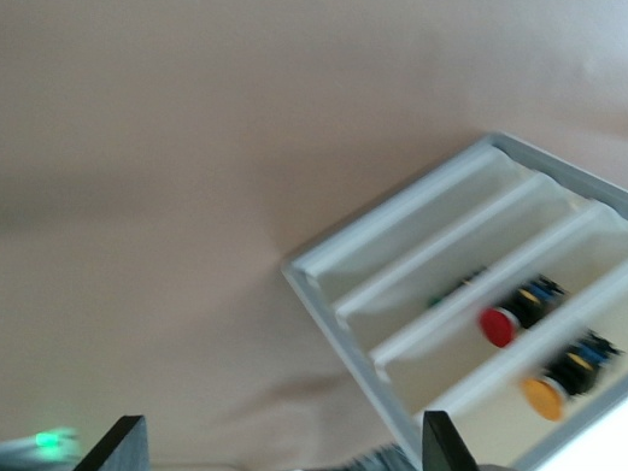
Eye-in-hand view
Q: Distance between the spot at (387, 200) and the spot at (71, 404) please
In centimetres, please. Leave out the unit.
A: 39
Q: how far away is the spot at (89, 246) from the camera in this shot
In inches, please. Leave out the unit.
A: 16
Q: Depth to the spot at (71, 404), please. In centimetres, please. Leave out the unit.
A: 47
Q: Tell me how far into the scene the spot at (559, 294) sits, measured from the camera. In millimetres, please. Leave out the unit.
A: 399
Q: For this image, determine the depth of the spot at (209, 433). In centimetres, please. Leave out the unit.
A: 59
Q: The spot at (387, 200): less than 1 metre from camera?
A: yes
